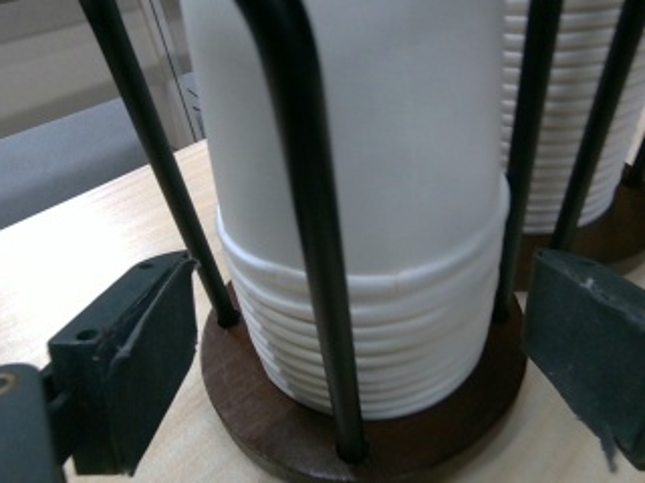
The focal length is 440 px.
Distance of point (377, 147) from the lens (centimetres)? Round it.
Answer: Approximately 7 cm.
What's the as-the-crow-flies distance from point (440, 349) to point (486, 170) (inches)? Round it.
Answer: Somewhere around 2 in.
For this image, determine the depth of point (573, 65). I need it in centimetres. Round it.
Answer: Its depth is about 12 cm.
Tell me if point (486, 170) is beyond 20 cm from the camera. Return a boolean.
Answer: False
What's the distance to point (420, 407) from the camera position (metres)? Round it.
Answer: I'd say 0.12 m.
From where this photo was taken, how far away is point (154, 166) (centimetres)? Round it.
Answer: 12 cm.
